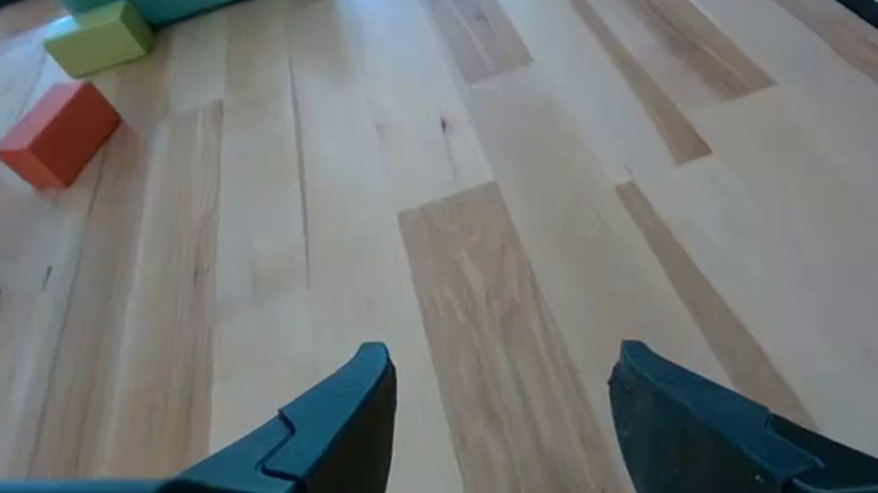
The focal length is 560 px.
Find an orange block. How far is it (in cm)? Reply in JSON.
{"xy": [45, 148], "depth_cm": 31.4}
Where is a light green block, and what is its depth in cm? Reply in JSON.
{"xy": [98, 38], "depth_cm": 38.7}
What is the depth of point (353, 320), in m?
0.22
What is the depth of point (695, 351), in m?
0.18
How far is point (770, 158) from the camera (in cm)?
22.3
